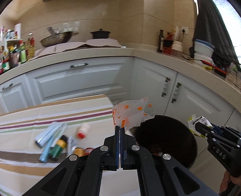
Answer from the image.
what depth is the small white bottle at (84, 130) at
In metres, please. 0.221 m.
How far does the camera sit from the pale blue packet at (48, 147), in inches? 6.5 in.
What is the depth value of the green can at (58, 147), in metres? 0.167 m.
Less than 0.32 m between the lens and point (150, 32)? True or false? False.
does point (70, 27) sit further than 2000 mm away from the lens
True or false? False.
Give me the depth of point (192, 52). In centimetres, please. 66.0 cm.
